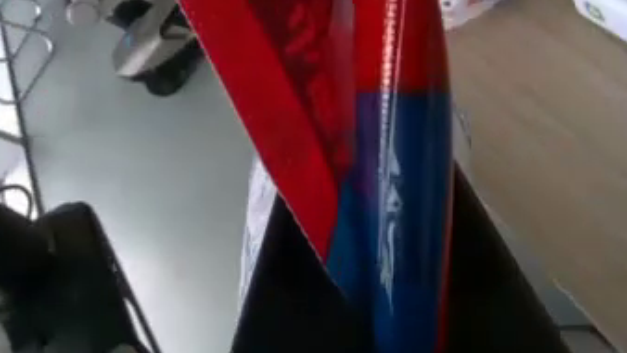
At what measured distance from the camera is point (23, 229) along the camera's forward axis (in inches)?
22.48

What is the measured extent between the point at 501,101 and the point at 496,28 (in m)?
0.073

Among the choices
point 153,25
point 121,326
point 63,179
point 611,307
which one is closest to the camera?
point 611,307

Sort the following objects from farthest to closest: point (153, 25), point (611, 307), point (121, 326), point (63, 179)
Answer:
point (63, 179) > point (153, 25) > point (121, 326) > point (611, 307)

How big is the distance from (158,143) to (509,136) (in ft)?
5.873

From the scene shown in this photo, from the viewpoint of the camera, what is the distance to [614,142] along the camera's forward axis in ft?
1.430

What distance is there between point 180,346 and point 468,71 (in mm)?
1411

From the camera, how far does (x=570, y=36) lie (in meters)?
0.485

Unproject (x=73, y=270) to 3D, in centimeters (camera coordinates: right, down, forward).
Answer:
(-22.9, 8.9, 58.0)

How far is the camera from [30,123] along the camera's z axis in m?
2.876

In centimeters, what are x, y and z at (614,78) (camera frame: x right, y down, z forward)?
(22.6, -7.3, 45.0)

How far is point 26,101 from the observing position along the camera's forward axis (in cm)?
301.2

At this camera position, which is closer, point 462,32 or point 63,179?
point 462,32

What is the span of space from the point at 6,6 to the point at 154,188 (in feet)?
6.356

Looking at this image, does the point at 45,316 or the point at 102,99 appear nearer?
the point at 45,316

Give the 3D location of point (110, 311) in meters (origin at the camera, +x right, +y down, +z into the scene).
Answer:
(-0.178, 0.118, 0.537)

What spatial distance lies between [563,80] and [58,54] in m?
2.931

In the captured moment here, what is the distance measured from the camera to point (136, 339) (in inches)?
20.40

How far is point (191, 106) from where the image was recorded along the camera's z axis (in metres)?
2.081

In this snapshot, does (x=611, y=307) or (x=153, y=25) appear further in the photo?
(x=153, y=25)

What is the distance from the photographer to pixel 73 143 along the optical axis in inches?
99.79

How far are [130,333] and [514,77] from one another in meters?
0.390

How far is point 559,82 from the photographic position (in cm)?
47.8
